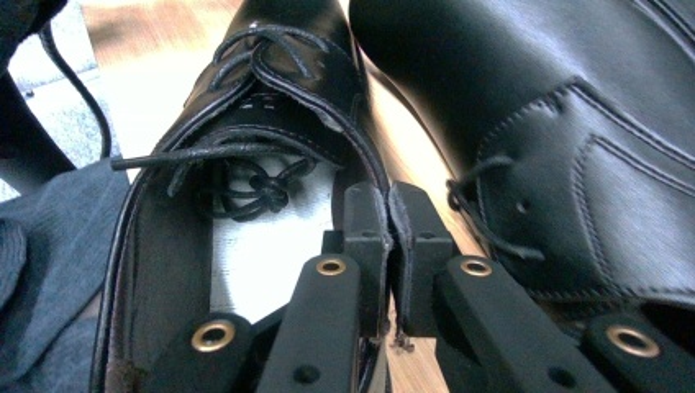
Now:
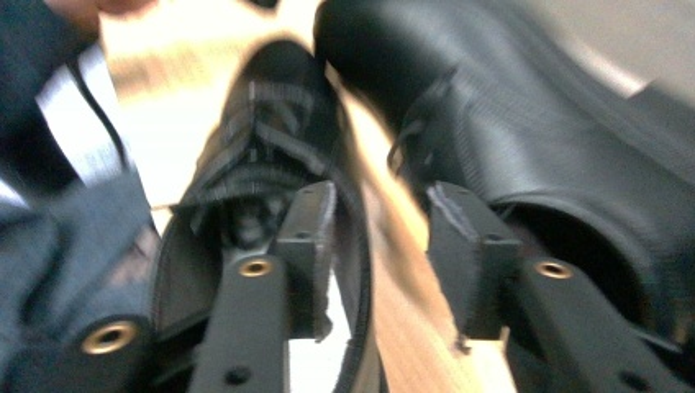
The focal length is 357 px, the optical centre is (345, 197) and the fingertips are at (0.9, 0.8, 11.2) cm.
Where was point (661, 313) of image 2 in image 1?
out of view
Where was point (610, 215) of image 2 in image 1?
out of view
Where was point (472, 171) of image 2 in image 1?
[595, 240]
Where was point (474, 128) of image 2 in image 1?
[600, 177]
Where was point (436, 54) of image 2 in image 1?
[540, 58]
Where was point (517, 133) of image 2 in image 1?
[667, 198]
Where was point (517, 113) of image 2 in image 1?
[666, 167]
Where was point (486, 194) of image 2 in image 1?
[619, 278]
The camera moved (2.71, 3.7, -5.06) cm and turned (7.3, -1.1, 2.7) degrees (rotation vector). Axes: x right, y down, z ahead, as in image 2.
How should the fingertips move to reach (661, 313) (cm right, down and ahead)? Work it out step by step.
Match in image 1: out of view, so can't triangulate
Depth by eye ~ 12.7 cm
Right of the camera = (x - centre x) * depth / focal length = (661 - 345) * 12.7 / 357 = 11.2 cm
Down from the camera = (y - centre y) * depth / focal length = (313 - 197) * 12.7 / 357 = 4.1 cm
Offset = (right, down, depth) - fingertips = (11.2, 4.1, 12.7) - (0.9, 0.8, 11.2) = (10.3, 3.3, 1.5) cm
Between the fingers? no
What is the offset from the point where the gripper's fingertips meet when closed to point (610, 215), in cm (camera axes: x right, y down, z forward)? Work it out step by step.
Match in image 1: out of view, so can't triangulate
Depth by eye ~ 13.4 cm
Right of the camera = (x - centre x) * depth / focal length = (610 - 345) * 13.4 / 357 = 9.9 cm
Down from the camera = (y - centre y) * depth / focal length = (215 - 197) * 13.4 / 357 = 0.7 cm
Offset = (right, down, depth) - fingertips = (9.9, 0.7, 13.4) - (0.9, 0.8, 11.2) = (9.0, -0.1, 2.2) cm
Between the fingers? no
